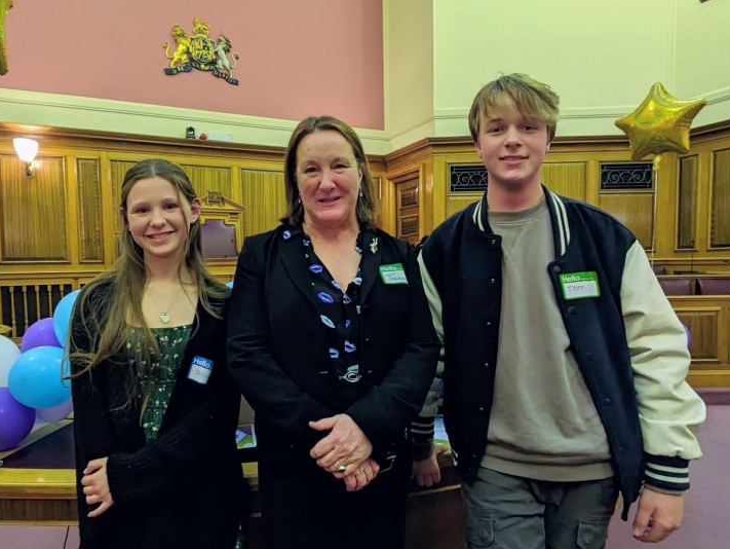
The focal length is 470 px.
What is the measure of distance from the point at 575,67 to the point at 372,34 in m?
3.19

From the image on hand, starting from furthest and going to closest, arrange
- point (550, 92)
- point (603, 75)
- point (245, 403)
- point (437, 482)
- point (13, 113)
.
1. point (603, 75)
2. point (13, 113)
3. point (245, 403)
4. point (437, 482)
5. point (550, 92)

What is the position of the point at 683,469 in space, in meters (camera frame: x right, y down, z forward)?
(0.68, 0.41, 1.02)

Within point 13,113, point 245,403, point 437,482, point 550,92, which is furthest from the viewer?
point 13,113

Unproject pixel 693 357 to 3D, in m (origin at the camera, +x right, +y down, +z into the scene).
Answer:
(3.01, 0.76, 4.36)

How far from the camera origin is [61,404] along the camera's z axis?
5.83 feet

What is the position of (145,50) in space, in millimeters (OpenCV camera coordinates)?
(-2968, -3016, 6376)

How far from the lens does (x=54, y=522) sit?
1476mm

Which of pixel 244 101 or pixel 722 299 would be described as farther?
pixel 244 101

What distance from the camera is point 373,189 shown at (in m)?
1.27

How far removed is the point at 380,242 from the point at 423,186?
596 cm

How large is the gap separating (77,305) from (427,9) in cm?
706

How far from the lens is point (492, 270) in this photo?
1119 millimetres

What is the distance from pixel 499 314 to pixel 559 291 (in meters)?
0.14

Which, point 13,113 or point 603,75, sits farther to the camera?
point 603,75

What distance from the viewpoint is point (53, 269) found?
6029mm

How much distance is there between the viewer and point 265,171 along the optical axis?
7049 millimetres

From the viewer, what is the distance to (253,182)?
6956 millimetres

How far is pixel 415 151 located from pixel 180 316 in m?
6.31

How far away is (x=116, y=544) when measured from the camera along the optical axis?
1110 mm

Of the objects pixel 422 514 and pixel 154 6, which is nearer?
pixel 422 514

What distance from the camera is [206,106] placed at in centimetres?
677

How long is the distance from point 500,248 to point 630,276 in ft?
0.99
